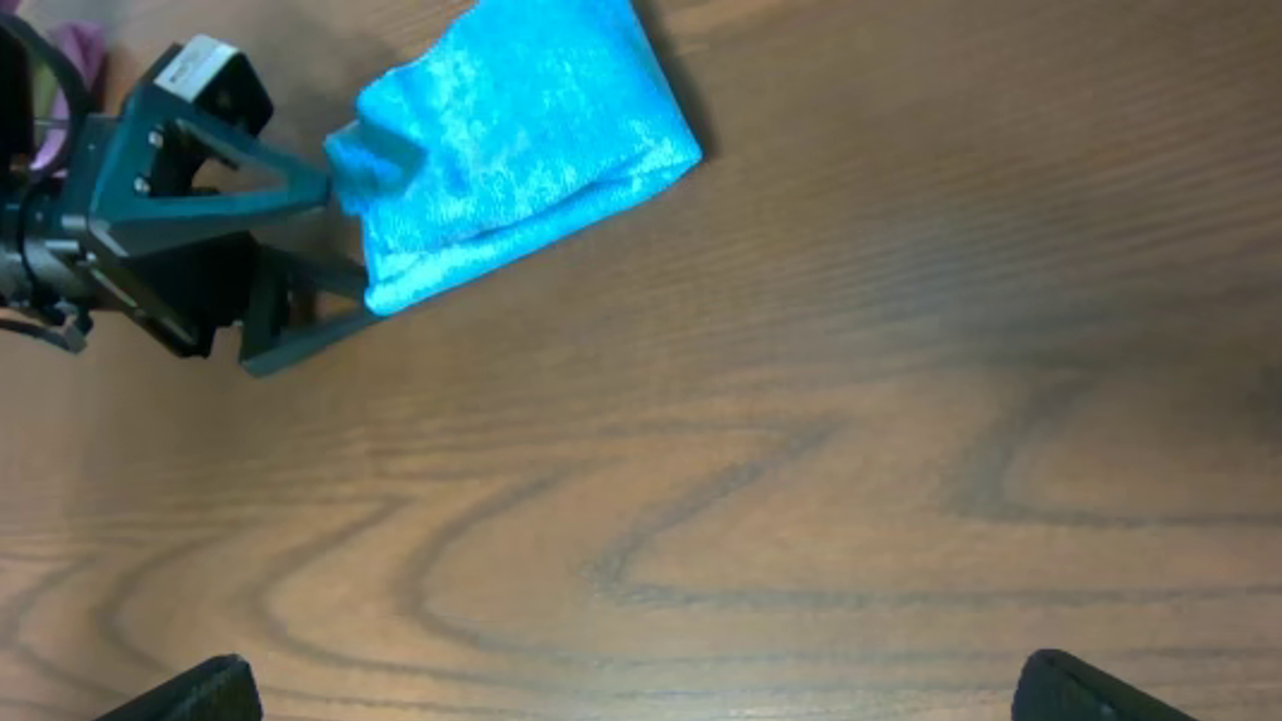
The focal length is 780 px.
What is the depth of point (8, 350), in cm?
51.8
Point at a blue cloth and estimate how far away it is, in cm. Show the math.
Location: (518, 135)
Opposite edges: (340, 202), (654, 59)
Size in pixels = sqrt((654 - 340)**2 + (202 - 59)**2) = 345 px
Actual size ~ 15.9 cm
Depth = focal length * actual size / size in pixels = 780 * 15.9 / 345 = 35.9 cm
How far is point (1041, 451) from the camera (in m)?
0.25
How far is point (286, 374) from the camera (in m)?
0.40
